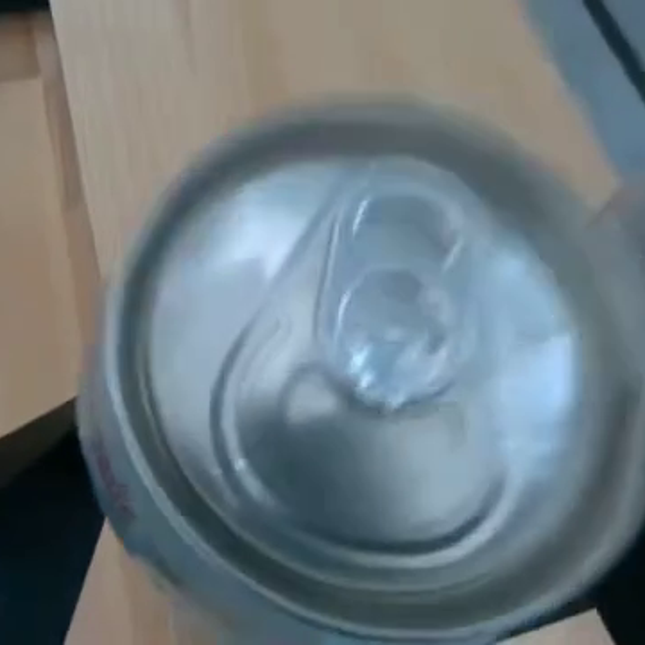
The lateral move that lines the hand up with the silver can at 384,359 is 0.4 cm to the right.
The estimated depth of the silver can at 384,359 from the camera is 7.3 cm.
